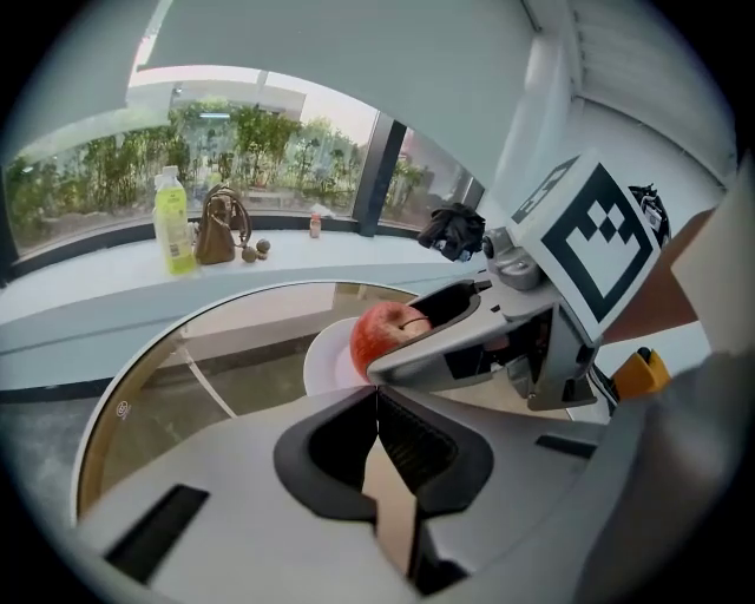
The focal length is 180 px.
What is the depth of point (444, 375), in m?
0.104
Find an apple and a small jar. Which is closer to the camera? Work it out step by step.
Apple: at (380, 335), depth ~ 14.0 cm
Small jar: at (315, 220), depth ~ 64.6 cm
Compare the depths: 14.0 < 64.6
Closer: apple
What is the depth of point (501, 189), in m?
1.148
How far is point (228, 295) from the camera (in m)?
0.378
